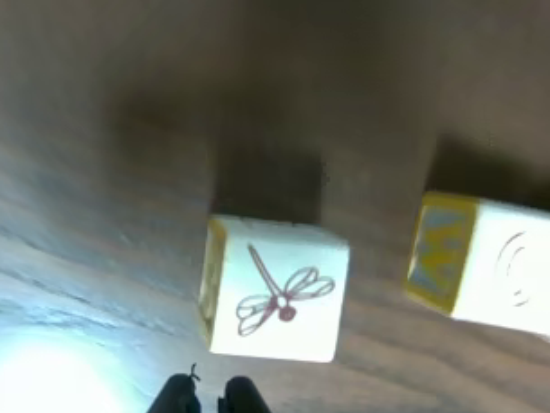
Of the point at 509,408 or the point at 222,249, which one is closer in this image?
the point at 222,249

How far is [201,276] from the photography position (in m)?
0.168

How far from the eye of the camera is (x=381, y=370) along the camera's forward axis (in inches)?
7.32

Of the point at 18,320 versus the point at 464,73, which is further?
the point at 464,73

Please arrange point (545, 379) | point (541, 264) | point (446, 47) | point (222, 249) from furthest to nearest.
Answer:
point (545, 379) → point (446, 47) → point (541, 264) → point (222, 249)

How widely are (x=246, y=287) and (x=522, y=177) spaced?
0.103 metres

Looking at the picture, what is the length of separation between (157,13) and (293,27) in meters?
0.039

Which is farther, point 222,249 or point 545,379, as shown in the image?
point 545,379

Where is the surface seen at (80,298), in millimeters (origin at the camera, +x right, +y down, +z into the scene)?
(-55, 26, 161)

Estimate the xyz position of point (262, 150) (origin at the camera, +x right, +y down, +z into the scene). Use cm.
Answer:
(-0.4, -1.6, 16.9)

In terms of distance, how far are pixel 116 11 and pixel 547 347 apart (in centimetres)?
17.0

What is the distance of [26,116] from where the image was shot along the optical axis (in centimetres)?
15.2

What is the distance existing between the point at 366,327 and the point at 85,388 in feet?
0.281

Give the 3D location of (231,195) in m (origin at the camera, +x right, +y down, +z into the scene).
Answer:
(-0.013, -0.003, 0.168)

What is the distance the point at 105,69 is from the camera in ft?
0.512

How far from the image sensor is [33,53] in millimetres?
151

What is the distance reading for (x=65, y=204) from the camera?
0.157 m

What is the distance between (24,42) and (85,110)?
0.024 meters

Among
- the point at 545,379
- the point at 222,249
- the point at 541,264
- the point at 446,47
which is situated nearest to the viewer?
the point at 222,249

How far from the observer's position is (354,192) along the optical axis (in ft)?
0.583

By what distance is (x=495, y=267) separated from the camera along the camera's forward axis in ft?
0.514

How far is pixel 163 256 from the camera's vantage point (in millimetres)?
165

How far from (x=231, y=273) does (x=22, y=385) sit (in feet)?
0.244
